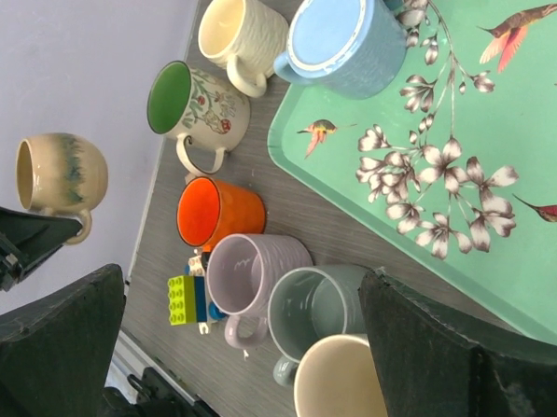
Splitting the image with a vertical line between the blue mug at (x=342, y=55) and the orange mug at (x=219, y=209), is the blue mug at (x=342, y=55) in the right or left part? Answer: right
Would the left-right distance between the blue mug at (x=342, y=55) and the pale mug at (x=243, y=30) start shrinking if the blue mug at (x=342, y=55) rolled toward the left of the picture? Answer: yes
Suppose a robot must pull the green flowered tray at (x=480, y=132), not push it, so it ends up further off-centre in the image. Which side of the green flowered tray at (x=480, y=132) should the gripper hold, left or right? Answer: right
